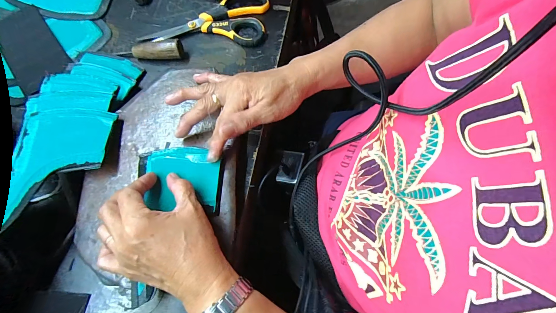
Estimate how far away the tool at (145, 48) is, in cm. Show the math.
Edges: (114, 54), (184, 51)
True size parallel to the image plane ≈ 10.0 cm
Apparent size = √((184 - 114)² + (54 - 51)²) = 70 px
Focal length ≈ 260 px
Distance = focal length × true size / apparent size = 260 × 10.0 / 70 = 37.1 cm
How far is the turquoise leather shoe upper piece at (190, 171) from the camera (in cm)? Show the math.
Edges: (143, 172), (220, 172)
True size parallel to the image plane ≈ 8.7 cm
Apparent size = 220 - 143 = 77 px
Distance = focal length × true size / apparent size = 260 × 8.7 / 77 = 29.4 cm
